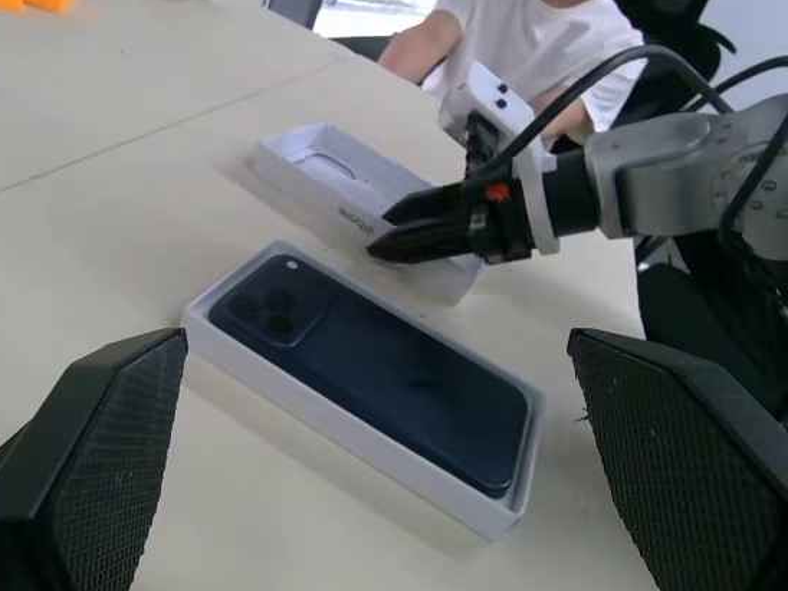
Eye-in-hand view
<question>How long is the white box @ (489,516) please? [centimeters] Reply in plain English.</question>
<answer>Approximately 16.7 cm.</answer>
